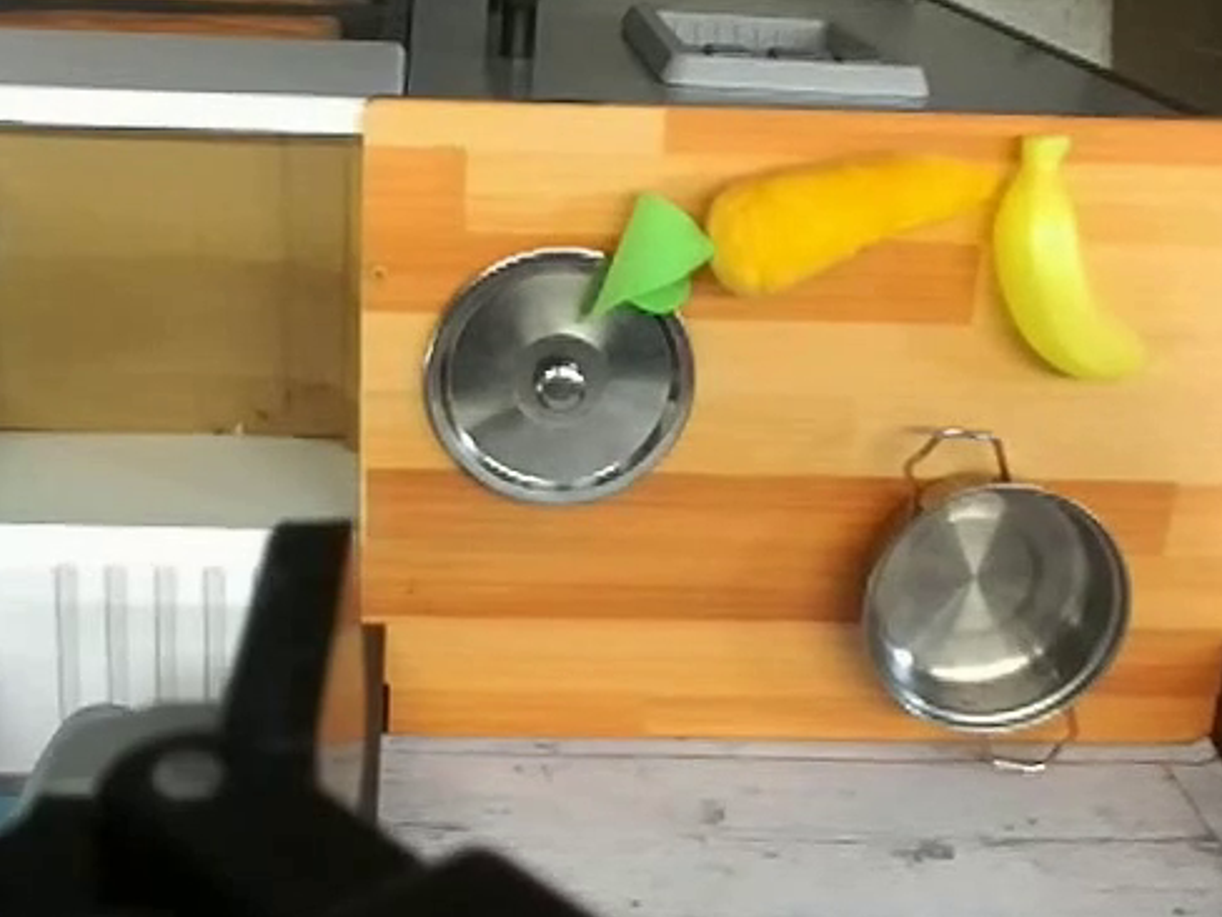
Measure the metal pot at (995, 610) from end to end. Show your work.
Real span ~ 9.8 cm
Edge pixels: (862, 606), (1128, 606)
Span in the image = 1128 - 862 = 266 px
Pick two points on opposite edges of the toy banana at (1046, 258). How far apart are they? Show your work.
Real span ~ 8.0 cm
Edge pixels: (1014, 168), (1091, 380)
Span in the image = sqrt((1091 - 1014)**2 + (380 - 168)**2) = 226 px
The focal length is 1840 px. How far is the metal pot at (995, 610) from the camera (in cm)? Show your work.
Distance from the camera = focal length * real span / span in the image = 1840 * 9.8 / 266 = 67.8 cm
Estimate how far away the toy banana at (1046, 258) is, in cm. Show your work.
Distance from the camera = focal length * real span / span in the image = 1840 * 8.0 / 226 = 65.1 cm
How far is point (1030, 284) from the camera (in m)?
0.641
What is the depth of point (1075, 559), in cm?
68.6
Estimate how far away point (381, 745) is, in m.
0.701
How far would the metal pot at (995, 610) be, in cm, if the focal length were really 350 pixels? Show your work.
Distance from the camera = focal length * real span / span in the image = 350 * 9.8 / 266 = 12.9 cm
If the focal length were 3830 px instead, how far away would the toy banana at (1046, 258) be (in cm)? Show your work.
Distance from the camera = focal length * real span / span in the image = 3830 * 8.0 / 226 = 135.6 cm
